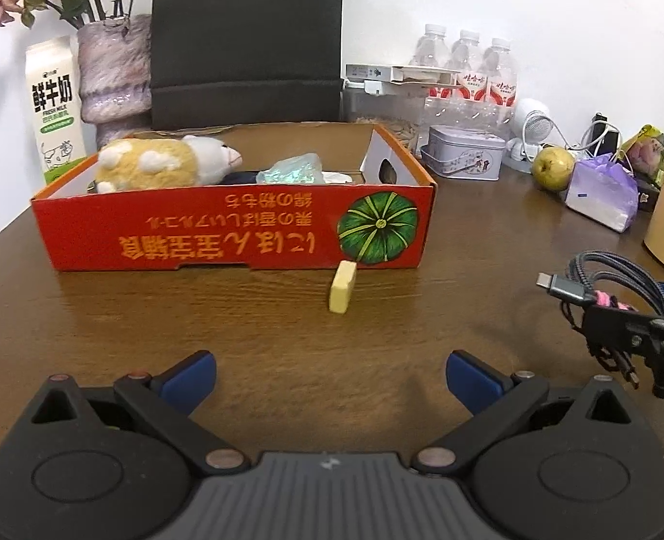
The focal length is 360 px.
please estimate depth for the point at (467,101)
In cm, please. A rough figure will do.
The depth is 50 cm.
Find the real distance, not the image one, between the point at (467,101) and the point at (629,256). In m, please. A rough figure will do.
Best guess: 0.34 m.
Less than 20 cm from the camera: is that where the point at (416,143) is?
No
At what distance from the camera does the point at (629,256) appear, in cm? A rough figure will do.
Roughly 32 cm.
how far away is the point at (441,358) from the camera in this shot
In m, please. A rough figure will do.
About 0.21 m.
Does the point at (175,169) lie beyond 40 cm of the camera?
No
